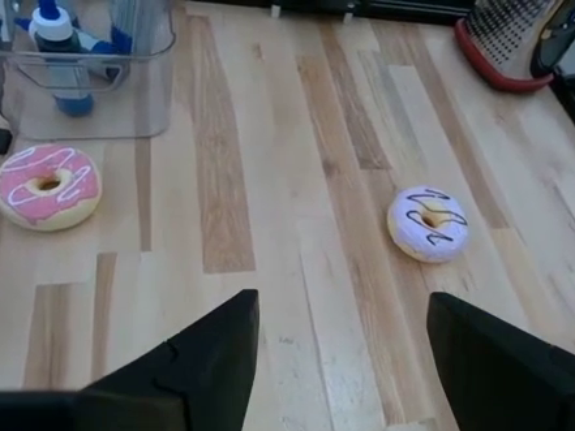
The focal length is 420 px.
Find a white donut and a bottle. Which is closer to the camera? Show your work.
White donut: pixel (425, 216), depth ≈ 43.0 cm
Bottle: pixel (58, 39), depth ≈ 35.9 cm
Compare the depths: 35.9 < 43.0
Closer to the camera: bottle
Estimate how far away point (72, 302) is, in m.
0.335
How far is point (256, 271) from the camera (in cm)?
38.4
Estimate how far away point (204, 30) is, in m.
0.538
